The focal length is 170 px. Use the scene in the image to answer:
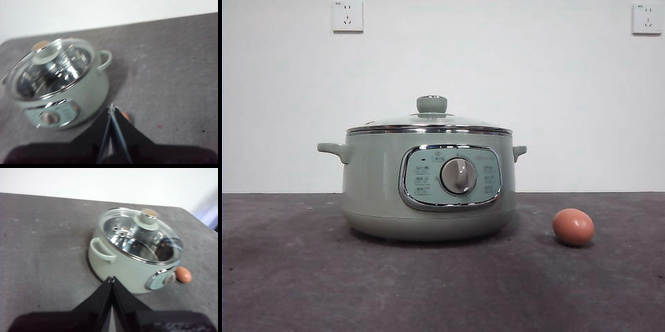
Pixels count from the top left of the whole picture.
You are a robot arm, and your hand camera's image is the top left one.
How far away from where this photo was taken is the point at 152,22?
0.721m

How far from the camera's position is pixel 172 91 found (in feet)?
1.452

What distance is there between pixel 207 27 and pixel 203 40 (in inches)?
3.38

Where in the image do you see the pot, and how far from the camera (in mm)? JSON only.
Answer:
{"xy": [65, 97], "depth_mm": 360}

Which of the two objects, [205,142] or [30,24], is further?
[30,24]

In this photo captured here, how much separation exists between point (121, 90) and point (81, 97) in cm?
14.9

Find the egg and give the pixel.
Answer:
[127, 117]

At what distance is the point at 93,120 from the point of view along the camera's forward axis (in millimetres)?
445

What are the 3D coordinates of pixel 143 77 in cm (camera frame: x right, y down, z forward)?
(10.3, -1.4, 50.7)

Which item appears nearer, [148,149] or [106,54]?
[148,149]

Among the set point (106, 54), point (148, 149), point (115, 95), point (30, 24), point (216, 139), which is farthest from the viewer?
point (30, 24)

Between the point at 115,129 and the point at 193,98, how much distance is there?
0.371 meters

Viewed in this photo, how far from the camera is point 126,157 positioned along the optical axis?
7.7 centimetres

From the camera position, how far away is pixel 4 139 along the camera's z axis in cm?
47.9

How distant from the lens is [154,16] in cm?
72.4

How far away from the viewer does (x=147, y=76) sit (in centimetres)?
50.6

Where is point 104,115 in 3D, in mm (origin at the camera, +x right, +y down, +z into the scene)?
(-3, 22, 114)

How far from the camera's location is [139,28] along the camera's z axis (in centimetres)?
71.3

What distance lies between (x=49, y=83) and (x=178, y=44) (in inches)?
17.17
